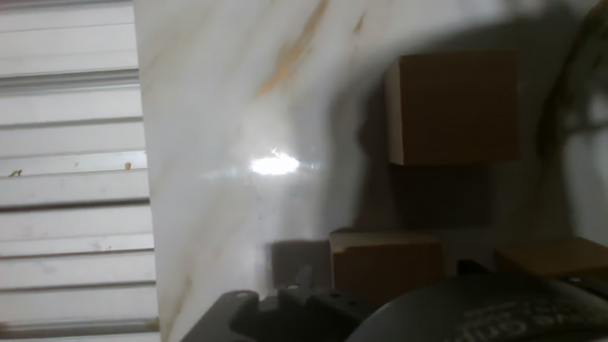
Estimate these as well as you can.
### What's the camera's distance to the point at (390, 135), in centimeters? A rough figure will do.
22 centimeters

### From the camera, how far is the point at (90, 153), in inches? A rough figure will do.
9 inches

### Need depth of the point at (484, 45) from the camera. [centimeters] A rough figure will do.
23 centimeters

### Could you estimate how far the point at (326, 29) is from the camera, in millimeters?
232 millimeters

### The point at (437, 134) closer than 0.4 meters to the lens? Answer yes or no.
yes

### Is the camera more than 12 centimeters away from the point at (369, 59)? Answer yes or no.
yes

